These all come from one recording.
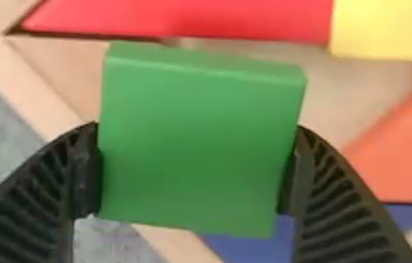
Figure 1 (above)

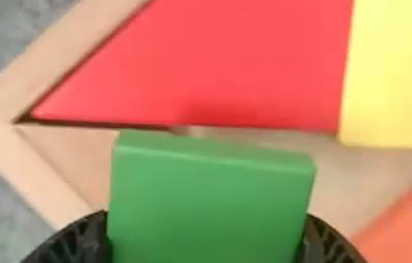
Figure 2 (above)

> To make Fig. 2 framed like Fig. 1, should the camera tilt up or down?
Down.
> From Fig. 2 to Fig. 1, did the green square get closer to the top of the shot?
Yes.
